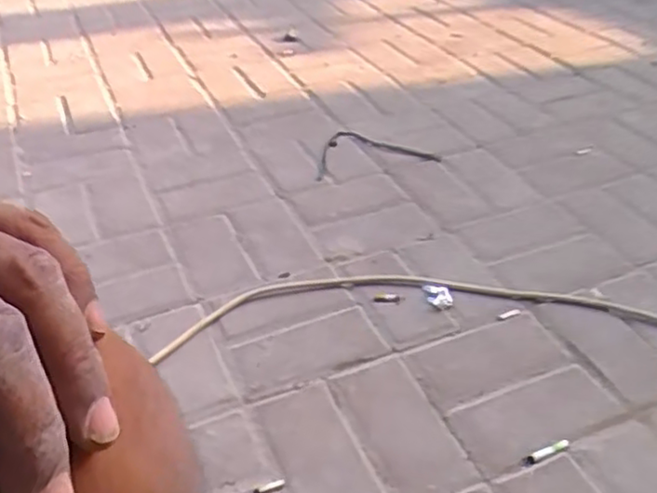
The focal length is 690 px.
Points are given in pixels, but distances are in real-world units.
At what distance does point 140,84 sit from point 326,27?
1.929ft

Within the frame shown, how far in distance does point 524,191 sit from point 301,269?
44.2 cm

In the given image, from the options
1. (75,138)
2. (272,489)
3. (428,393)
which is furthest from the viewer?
(75,138)

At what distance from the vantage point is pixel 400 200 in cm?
122.1

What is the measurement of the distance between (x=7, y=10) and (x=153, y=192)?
124.4cm

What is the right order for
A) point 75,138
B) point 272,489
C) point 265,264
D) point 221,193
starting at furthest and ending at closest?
point 75,138 → point 221,193 → point 265,264 → point 272,489

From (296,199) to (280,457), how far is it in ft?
1.85

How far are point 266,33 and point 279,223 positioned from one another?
2.684 feet

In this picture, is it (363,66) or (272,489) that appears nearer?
(272,489)

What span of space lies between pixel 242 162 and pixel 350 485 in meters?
0.76

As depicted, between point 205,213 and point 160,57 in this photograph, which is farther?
point 160,57

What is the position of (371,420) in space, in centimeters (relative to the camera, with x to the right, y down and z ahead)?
(5.3, 21.5, 84.4)

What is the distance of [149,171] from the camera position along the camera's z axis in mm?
1320

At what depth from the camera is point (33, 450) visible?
19.4 centimetres

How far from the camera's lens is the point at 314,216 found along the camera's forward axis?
1190 millimetres

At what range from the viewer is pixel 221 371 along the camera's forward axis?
2.949 ft

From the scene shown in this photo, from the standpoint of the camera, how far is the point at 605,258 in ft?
3.49

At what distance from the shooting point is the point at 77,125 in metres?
1.47

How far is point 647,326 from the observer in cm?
96.0

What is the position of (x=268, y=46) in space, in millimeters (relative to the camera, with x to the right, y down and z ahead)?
(-156, -520, 1778)

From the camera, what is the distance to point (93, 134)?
4.681ft

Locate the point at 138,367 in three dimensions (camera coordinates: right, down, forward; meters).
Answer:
(-0.074, 0.047, 0.268)

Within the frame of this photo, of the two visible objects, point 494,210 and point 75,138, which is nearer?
point 494,210
